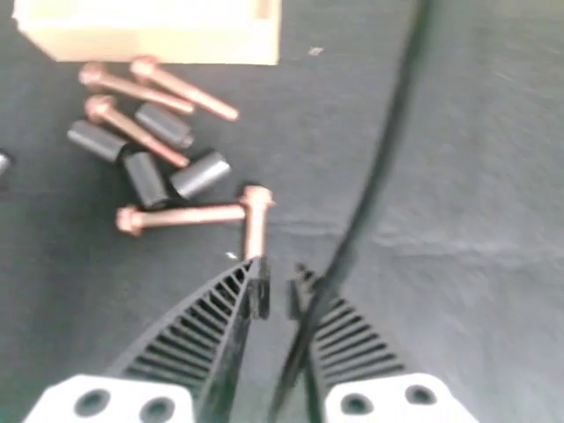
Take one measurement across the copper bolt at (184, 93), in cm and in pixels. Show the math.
Physical span: about 6.2 cm
Edge pixels: (133, 60), (218, 115)
Span in the image = sqrt((218 - 133)^2 + (115 - 60)^2) = 101 px
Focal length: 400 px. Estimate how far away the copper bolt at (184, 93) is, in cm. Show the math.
Depth = focal length * physical span / span in the image = 400 * 6.2 / 101 = 24.6 cm
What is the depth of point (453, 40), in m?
0.27
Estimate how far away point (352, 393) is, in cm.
7.4
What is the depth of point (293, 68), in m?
0.26
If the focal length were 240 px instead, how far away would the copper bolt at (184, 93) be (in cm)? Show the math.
Depth = focal length * physical span / span in the image = 240 * 6.2 / 101 = 14.7 cm
